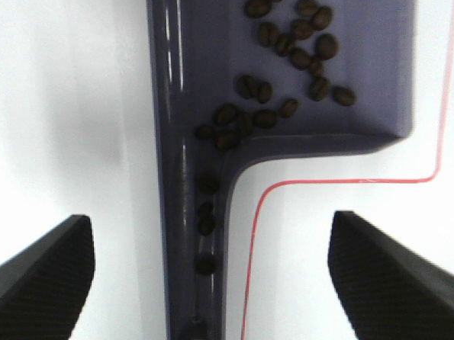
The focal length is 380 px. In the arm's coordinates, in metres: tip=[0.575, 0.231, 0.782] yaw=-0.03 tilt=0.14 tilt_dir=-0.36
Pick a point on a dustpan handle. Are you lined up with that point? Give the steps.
Dustpan handle: at (185, 279)
Going straight down, the gripper lands at: (193, 164)
Error right in the image ≈ -0.005 m
Error up in the image ≈ -0.062 m
Image right, in the arm's axes = (cos(yaw), sin(yaw)) = (cos(-0.03), sin(-0.03)) = (1.000, -0.030)
Image up, in the arm's axes = (-sin(yaw), cos(yaw)) = (0.030, 1.000)
Move = error right × image right + error up × image up = -0.005 × (1.000, -0.030) + (-0.062) × (0.030, 1.000) = (-0.007, -0.062) m
Goal = tip + move = (0.575, 0.231) + (-0.007, -0.062) = (0.568, 0.169) m
Distance to move = √((-0.007)² + (-0.062)²) = 0.062 m
Lined up (within 0.02 m)? 0.062 ≥ 0.02, so no
